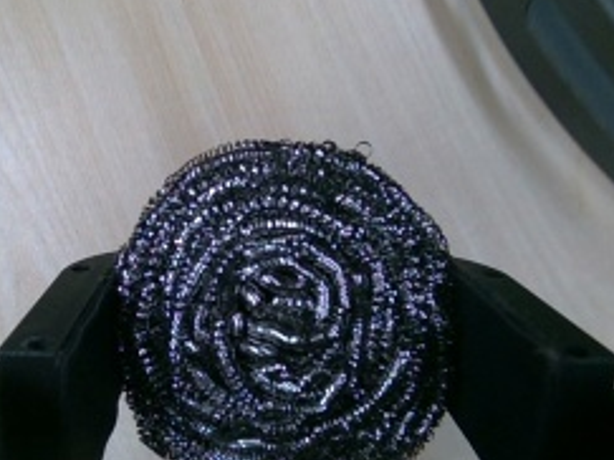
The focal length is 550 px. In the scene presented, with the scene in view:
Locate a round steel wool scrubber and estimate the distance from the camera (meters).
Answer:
[284, 314], 0.070 meters

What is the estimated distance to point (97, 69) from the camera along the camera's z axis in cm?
16.8

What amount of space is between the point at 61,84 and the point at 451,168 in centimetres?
12.5

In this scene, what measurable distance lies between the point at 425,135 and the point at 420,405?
118 mm

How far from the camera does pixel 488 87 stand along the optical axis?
18.2cm

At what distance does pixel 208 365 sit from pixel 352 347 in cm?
1.9

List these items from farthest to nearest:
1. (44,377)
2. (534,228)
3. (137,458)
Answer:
1. (534,228)
2. (137,458)
3. (44,377)

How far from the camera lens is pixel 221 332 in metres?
0.07

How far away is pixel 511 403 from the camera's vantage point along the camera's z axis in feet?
0.23

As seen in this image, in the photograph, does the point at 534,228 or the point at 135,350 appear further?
the point at 534,228

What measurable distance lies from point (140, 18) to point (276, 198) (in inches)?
5.00

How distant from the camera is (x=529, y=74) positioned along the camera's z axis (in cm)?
18.2

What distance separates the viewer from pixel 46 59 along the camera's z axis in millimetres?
167

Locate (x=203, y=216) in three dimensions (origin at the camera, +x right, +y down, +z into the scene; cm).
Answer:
(-1.4, -0.2, 7.3)

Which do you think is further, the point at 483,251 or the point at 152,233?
the point at 483,251

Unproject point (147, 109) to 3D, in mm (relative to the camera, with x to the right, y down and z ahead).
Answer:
(-50, -38, 169)

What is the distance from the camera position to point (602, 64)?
15.6 cm

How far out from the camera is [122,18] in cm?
17.1
